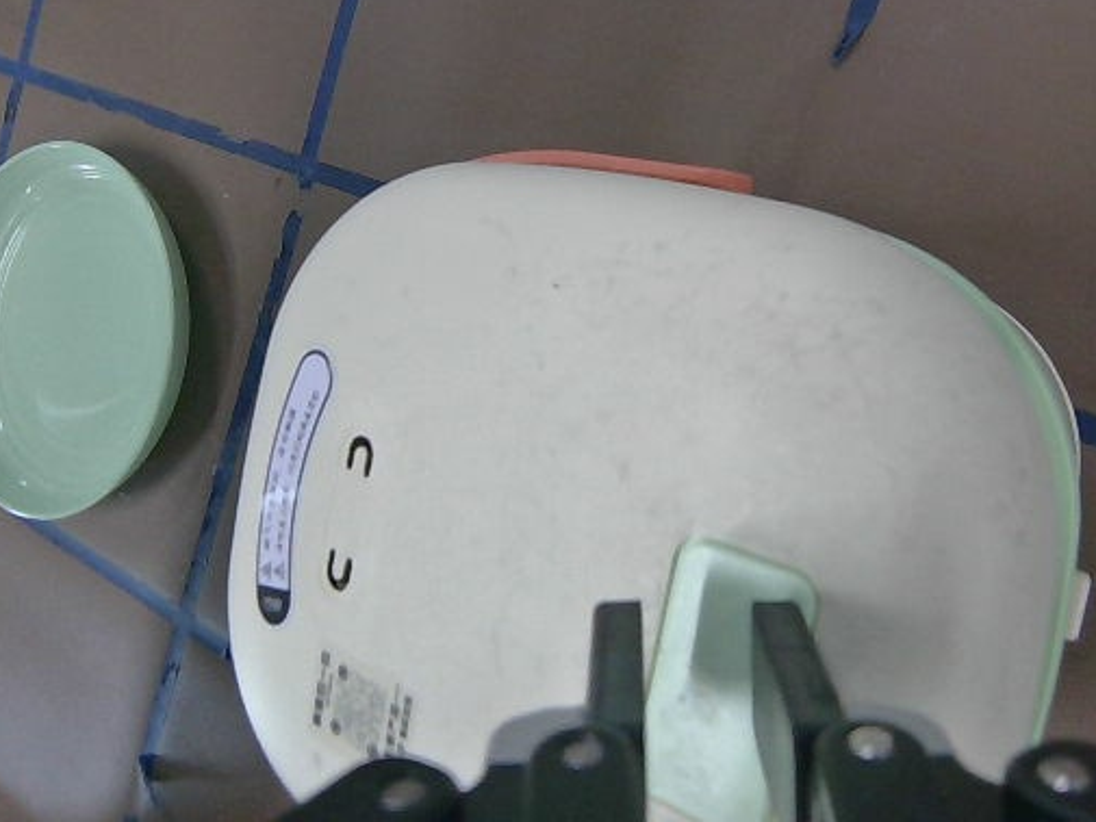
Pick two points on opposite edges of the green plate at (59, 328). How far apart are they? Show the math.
True size ~ 19.7 cm
Opposite edges: (59, 144), (59, 517)
Size in pixels = 517 - 144 = 373 px
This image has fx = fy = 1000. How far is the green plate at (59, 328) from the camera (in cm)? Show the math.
Depth = focal length * true size / size in pixels = 1000 * 19.7 / 373 = 52.8 cm
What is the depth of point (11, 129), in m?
0.592
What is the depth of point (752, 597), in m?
0.186
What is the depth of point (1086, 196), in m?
0.330
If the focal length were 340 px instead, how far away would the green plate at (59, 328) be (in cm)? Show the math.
Depth = focal length * true size / size in pixels = 340 * 19.7 / 373 = 18.0 cm
